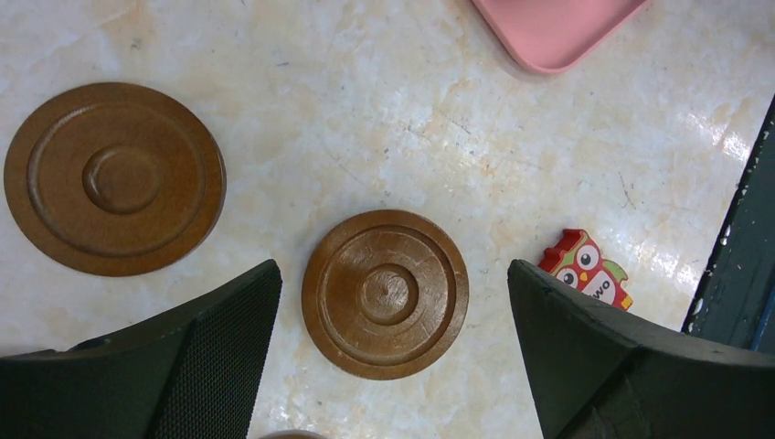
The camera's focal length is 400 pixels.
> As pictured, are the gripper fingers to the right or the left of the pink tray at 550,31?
Left
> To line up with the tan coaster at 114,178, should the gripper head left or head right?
Left
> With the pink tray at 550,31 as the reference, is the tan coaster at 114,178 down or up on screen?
Down
